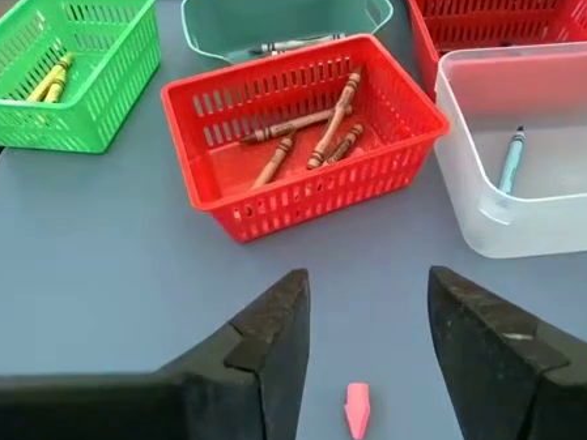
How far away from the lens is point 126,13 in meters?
0.375

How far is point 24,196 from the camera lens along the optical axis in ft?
1.050

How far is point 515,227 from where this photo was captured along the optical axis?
218 millimetres

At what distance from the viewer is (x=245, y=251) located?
27.6cm

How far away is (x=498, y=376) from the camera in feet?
0.224

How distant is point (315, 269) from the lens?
0.263 m

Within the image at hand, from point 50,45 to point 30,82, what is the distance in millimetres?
45

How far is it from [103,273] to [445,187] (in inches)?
9.16

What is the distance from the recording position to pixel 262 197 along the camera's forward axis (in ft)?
0.760

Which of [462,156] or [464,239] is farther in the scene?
[464,239]

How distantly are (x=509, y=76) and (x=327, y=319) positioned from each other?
208 millimetres

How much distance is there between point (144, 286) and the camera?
268 millimetres

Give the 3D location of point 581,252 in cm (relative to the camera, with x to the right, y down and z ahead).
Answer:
(18.0, 2.0, 25.0)

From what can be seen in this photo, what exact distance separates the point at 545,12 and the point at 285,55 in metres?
0.249

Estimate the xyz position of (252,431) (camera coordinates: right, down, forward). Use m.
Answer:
(-0.005, 0.028, 0.056)

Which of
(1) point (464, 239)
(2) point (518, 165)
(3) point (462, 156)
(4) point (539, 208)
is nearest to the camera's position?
(4) point (539, 208)

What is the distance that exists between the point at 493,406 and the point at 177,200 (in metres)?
0.267

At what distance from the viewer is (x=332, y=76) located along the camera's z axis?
0.311m

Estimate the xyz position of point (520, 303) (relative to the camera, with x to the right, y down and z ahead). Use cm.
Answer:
(13.2, 4.8, 23.5)

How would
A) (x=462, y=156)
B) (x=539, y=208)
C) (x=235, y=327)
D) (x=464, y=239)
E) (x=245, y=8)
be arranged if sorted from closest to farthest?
(x=235, y=327) < (x=539, y=208) < (x=462, y=156) < (x=464, y=239) < (x=245, y=8)

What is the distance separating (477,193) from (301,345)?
6.40 inches

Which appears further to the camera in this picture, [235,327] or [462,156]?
[462,156]
